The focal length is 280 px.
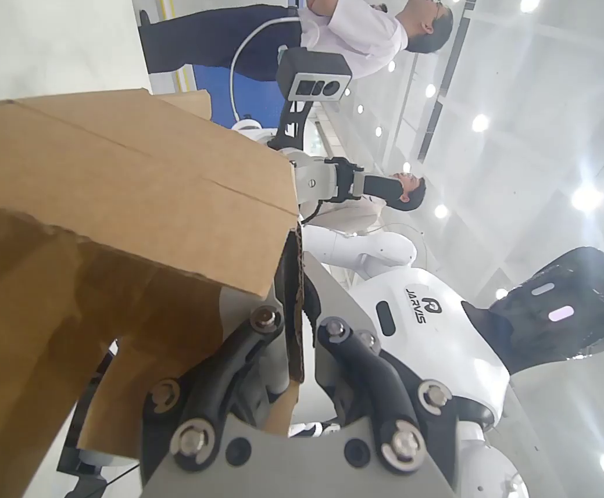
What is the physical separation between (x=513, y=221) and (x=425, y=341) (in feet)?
14.794

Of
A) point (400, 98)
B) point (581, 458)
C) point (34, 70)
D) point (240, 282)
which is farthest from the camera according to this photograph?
point (400, 98)

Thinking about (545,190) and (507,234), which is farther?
(507,234)

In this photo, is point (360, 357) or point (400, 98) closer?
point (360, 357)

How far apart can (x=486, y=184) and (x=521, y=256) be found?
1158 mm

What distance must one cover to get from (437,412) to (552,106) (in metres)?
4.597

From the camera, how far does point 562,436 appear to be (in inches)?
123.94

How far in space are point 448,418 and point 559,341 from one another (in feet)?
1.847

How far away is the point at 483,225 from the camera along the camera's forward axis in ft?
14.015

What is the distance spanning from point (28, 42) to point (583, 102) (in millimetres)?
4508

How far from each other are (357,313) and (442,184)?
17.606 ft

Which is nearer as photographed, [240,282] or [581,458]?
[240,282]

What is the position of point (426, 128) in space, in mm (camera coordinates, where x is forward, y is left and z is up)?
(4810, -2167, 2096)

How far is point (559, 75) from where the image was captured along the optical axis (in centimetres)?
298.2

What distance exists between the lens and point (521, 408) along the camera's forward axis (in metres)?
3.553

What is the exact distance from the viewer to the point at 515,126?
3.600 metres

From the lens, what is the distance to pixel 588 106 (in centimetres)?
284.0

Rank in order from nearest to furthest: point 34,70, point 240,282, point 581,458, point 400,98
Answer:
point 240,282
point 34,70
point 581,458
point 400,98

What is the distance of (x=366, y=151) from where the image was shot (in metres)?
6.089

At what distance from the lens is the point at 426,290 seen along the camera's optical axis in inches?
19.34

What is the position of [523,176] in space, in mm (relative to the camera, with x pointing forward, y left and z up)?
(3653, -2981, 972)

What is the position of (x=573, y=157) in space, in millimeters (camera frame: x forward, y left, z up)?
(3110, -3196, 1079)

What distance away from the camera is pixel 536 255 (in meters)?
3.670
